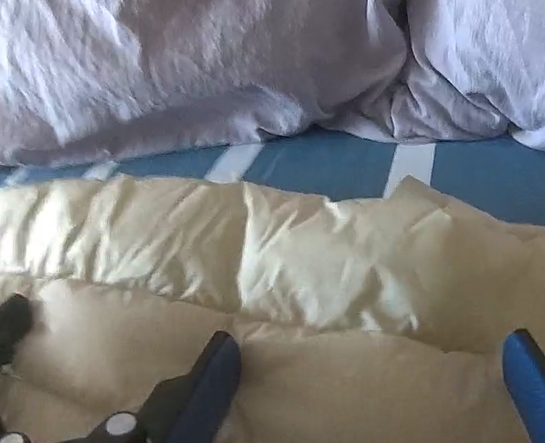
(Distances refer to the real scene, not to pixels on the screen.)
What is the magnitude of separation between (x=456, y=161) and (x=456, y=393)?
0.685 feet

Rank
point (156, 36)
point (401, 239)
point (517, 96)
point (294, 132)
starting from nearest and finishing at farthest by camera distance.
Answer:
point (401, 239) → point (517, 96) → point (156, 36) → point (294, 132)

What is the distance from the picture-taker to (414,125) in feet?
0.943

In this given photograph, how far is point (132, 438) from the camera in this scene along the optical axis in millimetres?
72

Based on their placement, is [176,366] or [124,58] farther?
[124,58]

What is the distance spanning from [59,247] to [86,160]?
0.228 m

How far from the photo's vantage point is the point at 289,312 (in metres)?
0.124

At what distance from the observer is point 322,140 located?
1.030 feet

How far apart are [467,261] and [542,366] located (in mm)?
43

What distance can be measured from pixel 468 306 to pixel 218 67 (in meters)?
0.224

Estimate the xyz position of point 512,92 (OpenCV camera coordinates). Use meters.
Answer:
(0.146, -0.084, 0.227)

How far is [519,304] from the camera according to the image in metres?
0.116

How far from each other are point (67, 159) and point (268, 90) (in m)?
0.209

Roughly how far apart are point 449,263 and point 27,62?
1.181ft

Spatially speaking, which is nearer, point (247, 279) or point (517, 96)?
point (247, 279)

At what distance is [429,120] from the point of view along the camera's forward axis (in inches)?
11.05

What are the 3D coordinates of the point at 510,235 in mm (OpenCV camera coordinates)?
(81, 5, 129)

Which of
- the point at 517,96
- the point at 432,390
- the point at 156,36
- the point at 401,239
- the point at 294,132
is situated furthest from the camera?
the point at 294,132

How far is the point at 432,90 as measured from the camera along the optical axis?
0.880ft

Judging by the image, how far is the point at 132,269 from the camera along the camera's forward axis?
0.469 feet

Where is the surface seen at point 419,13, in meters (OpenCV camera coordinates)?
(0.092, -0.142, 0.249)

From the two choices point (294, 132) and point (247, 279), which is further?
point (294, 132)

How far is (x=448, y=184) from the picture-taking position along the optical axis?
10.01 inches
